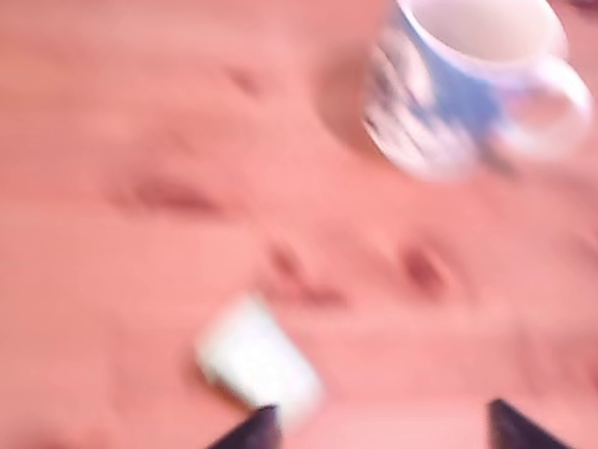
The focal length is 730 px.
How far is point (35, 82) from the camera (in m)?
0.349
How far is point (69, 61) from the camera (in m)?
0.361
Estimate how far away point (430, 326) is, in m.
0.337
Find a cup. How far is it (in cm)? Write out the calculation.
Location: (472, 42)
Endpoints: (373, 49), (584, 84)
Apparent size = √((584 - 373)² + (84 - 49)²) = 214 px
Physical size ≈ 10.4 cm
Distance = focal length × physical size / apparent size = 730 × 10.4 / 214 = 35.5 cm
